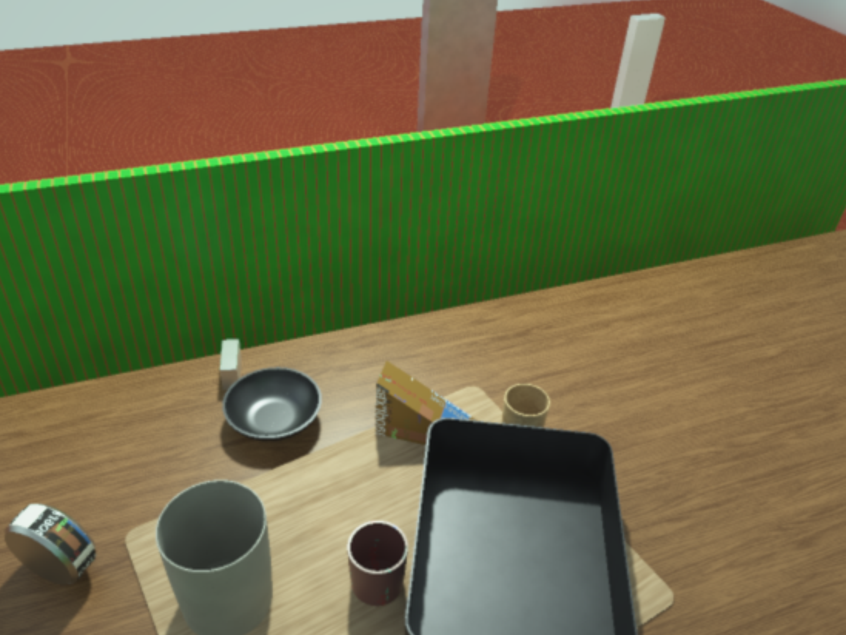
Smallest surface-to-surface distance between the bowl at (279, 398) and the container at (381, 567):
172 millimetres
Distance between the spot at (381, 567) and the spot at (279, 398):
276 millimetres
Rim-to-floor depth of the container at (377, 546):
60 millimetres
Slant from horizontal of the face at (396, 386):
30°
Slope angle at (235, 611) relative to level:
88°
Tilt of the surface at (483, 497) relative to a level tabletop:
0°
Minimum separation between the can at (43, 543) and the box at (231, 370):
266 millimetres
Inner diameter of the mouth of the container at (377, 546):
54 millimetres
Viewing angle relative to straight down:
51°
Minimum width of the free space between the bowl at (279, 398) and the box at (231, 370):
13 millimetres
